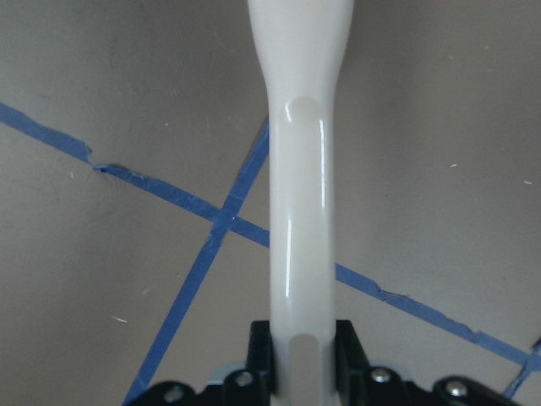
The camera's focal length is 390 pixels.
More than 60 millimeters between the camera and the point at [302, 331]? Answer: Yes
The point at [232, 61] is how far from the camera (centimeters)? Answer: 20.7 centimeters
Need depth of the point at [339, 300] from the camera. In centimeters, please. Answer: 24.8 centimeters
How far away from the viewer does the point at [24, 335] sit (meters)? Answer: 0.245 meters
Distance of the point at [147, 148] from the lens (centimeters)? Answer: 21.7 centimeters
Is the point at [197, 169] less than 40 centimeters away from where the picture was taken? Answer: Yes
